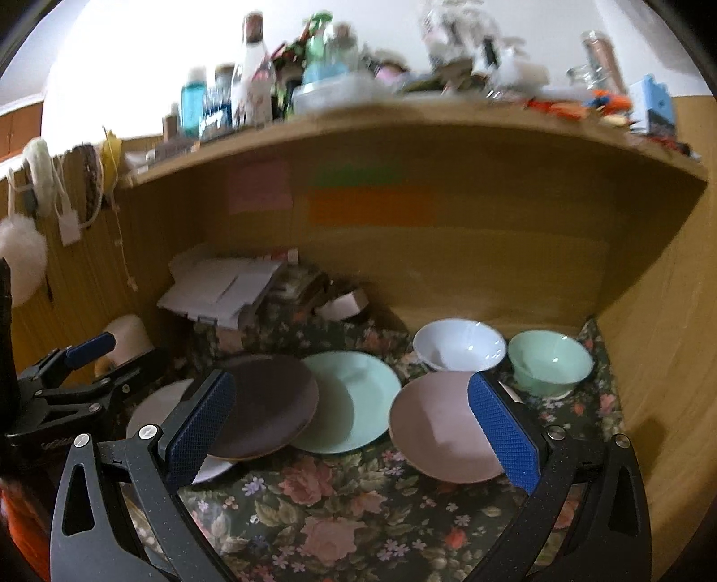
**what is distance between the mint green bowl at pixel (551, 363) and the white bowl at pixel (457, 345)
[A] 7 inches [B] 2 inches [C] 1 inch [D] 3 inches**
A

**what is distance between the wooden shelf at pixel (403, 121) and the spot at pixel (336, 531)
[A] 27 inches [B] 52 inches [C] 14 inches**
C

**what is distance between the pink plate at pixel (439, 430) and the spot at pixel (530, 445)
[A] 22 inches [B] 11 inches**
B

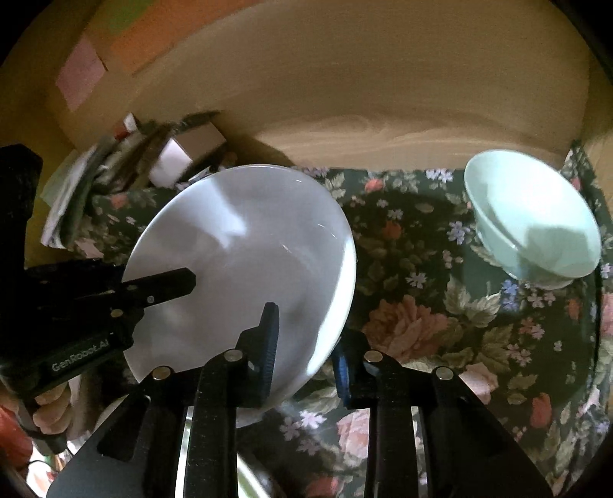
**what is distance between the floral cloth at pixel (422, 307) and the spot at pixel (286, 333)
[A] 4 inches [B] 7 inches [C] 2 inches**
A

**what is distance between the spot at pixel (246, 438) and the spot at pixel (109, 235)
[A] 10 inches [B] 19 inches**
A

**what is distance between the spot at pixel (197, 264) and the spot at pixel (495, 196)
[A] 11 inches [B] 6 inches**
A

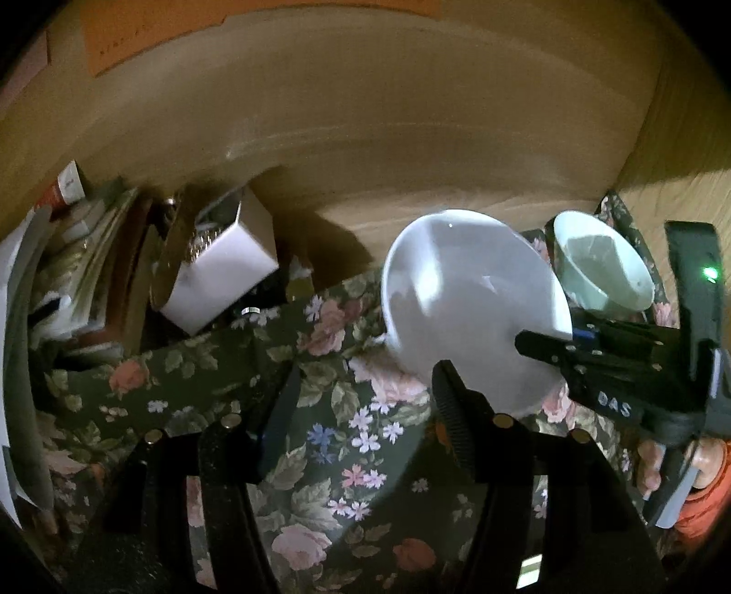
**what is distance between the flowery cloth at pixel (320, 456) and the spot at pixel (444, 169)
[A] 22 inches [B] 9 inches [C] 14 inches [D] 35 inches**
B

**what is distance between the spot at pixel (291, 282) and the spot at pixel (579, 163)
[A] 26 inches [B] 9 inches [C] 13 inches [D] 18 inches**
C

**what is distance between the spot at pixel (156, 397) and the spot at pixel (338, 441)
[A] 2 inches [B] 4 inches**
B

